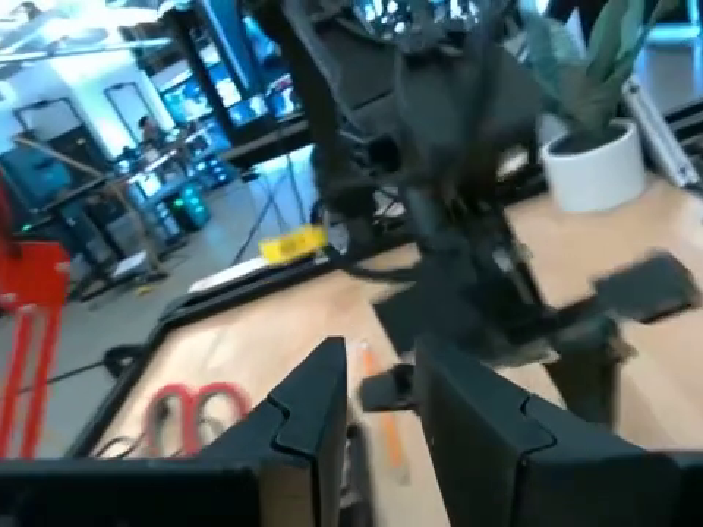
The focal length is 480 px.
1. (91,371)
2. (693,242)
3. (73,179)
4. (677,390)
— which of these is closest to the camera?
(677,390)

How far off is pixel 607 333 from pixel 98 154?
5.356m

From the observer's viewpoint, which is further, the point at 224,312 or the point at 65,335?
the point at 65,335

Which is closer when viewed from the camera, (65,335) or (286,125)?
(286,125)

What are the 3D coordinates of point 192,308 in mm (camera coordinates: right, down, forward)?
(-262, 73, 768)

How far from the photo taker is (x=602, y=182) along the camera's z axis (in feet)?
1.732

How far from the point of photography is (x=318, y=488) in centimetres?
6.3

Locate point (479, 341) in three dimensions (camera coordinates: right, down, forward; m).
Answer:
(0.061, 0.038, 0.230)

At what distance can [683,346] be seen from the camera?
34.4 centimetres

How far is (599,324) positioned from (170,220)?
4.955 meters

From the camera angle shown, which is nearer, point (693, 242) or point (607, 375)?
point (607, 375)

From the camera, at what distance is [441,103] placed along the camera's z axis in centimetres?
22.0

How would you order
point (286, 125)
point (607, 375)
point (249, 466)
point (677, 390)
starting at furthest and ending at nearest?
point (286, 125) → point (677, 390) → point (607, 375) → point (249, 466)

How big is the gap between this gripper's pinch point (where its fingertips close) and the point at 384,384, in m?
0.177

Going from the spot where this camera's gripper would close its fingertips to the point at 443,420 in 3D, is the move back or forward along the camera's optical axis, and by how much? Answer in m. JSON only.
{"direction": "back", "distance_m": 0.025}

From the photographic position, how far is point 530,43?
1.828 feet

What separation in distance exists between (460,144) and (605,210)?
404mm

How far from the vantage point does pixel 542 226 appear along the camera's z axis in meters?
0.570

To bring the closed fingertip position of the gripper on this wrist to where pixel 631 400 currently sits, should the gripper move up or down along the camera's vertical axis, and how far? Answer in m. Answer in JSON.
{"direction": "down", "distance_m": 0.072}

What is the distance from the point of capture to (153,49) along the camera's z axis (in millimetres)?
4823

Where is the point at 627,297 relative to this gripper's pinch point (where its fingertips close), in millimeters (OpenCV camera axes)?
(114, -5, 99)

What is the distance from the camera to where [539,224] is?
0.573m

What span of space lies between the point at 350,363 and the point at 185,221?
15.294 ft

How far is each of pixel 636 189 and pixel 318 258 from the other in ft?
1.371

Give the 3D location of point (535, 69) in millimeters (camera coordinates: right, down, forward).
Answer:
(207, -220, 545)

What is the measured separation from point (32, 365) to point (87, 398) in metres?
2.738

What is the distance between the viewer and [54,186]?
4215 mm
